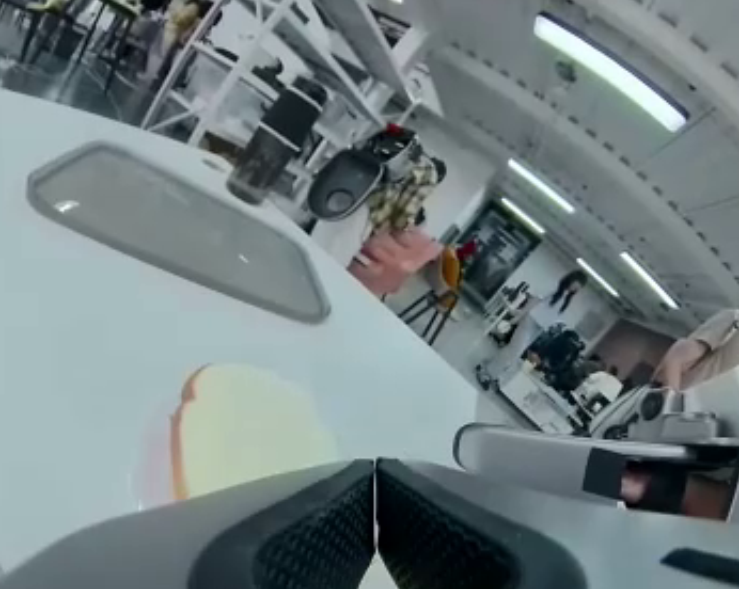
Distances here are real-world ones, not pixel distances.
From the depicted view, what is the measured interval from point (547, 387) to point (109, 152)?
3863 millimetres

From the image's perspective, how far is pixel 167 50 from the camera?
3.131m

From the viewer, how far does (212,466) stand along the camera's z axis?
13.8cm

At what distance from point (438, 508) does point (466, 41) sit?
14.208ft

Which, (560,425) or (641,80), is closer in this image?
(641,80)

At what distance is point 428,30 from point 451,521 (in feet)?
13.877

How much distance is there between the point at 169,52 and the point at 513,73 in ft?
13.823

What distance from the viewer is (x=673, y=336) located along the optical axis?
3.990 metres

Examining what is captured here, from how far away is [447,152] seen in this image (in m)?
4.474

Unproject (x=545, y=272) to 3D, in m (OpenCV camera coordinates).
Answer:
(2.542, -0.328, 4.313)

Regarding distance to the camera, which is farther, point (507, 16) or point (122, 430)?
point (507, 16)

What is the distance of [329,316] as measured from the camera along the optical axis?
1.420ft

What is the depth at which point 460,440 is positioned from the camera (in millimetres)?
145

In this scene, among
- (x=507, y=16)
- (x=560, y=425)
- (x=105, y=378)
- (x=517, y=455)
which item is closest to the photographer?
(x=517, y=455)

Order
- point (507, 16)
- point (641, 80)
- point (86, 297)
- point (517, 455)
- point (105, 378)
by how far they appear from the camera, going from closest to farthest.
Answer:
1. point (517, 455)
2. point (105, 378)
3. point (86, 297)
4. point (641, 80)
5. point (507, 16)

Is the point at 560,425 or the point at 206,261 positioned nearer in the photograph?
the point at 206,261

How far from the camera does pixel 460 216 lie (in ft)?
14.602

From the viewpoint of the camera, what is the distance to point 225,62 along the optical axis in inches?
61.79

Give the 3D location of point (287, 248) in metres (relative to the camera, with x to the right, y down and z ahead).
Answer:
(-0.135, -0.076, 0.521)

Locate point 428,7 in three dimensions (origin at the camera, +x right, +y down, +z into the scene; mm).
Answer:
(606, -3029, 2712)

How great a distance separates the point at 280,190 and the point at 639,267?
492.6 centimetres

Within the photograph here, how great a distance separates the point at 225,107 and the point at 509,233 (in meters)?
3.903

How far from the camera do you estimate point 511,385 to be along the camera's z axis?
3317mm
